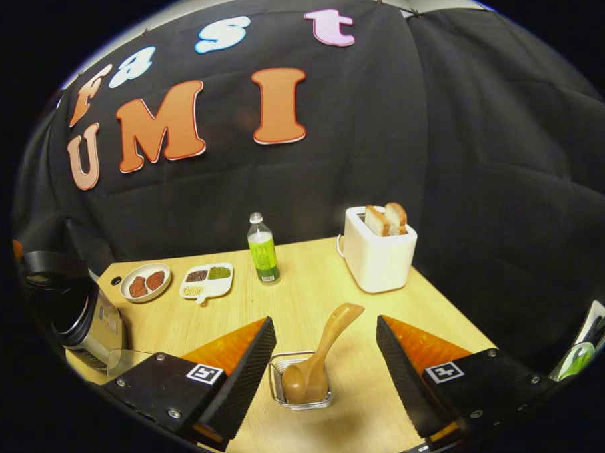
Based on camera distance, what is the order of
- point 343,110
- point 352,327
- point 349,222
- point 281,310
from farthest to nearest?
point 343,110 > point 349,222 > point 281,310 > point 352,327

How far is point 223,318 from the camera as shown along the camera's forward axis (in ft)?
1.406

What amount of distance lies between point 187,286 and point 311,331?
0.380m

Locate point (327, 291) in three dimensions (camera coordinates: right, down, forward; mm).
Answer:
(58, 177, 492)

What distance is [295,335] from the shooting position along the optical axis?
37.1cm

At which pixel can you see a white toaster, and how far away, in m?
[377, 255], 0.407 m

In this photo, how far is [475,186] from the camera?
1.746ft

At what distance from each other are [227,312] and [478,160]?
2.905 feet

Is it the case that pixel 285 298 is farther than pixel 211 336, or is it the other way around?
pixel 285 298

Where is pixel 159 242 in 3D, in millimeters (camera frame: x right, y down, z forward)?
(-551, 70, 691)

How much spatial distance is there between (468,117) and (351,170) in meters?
0.496

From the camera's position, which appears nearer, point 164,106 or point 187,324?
point 187,324

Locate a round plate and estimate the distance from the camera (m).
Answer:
[145, 282], 0.539 m

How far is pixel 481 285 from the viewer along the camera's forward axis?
53.0 centimetres

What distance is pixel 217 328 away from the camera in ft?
1.298

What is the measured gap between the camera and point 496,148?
41.0cm

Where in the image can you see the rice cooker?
(71, 308)

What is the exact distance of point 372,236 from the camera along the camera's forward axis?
41.4 centimetres

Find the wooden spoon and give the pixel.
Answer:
[319,358]

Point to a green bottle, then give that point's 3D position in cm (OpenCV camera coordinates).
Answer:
[263, 250], at (-9.3, 6.3, 49.8)

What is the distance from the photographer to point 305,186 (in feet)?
2.354

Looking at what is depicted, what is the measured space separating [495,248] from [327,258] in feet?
1.836

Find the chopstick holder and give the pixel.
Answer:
(299, 398)
